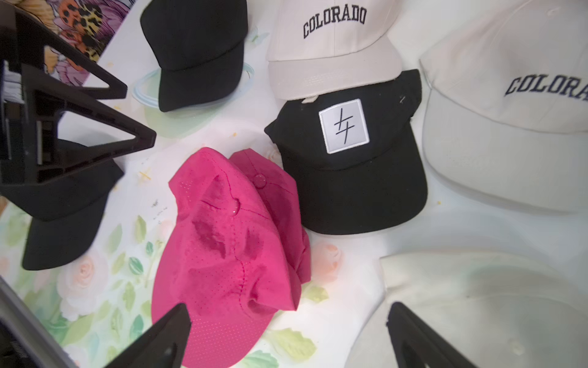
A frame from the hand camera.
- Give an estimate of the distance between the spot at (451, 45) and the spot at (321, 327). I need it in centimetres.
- About 35.6 centimetres.
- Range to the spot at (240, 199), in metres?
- 0.186 metres or so.
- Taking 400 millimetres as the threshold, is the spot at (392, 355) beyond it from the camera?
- No
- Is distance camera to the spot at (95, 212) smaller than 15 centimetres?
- No
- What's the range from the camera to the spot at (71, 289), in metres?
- Close to 0.321 metres.
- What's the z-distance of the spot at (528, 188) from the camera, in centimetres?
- Estimated at 21.3 centimetres.
